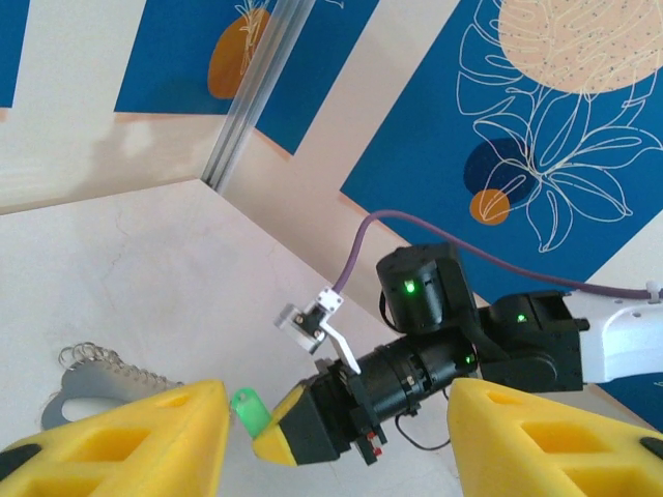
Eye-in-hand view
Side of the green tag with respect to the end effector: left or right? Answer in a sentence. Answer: To line up with the green tag, the gripper must shift left.
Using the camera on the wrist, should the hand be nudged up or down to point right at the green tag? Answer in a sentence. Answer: Judging by the wrist camera, the tool tip reaches alignment with the green tag by moving down.
